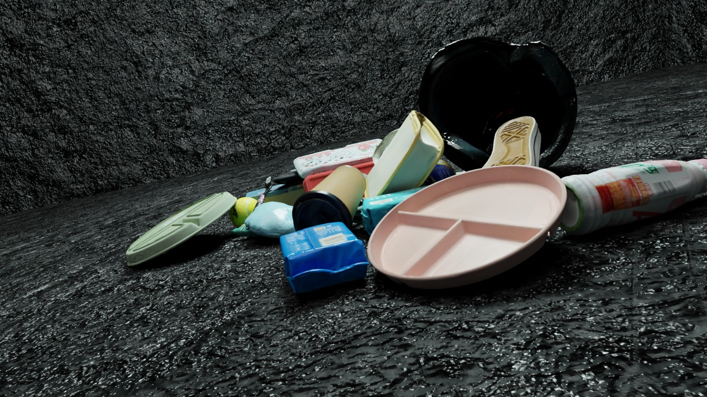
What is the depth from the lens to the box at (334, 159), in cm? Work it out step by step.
Edges: (294, 166), (381, 140)
True size across the line of sight ≈ 18.4 cm
Apparent size = √((381 - 294)² + (166 - 140)²) = 91 px
Focal length ≈ 510 px
Depth = focal length × true size / apparent size = 510 × 18.4 / 91 = 103.1 cm
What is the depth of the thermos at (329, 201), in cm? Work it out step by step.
Edges: (296, 199), (361, 199)
True size across the line of sight ≈ 9.9 cm
Apparent size = 361 - 296 = 65 px
Depth = focal length × true size / apparent size = 510 × 9.9 / 65 = 77.7 cm
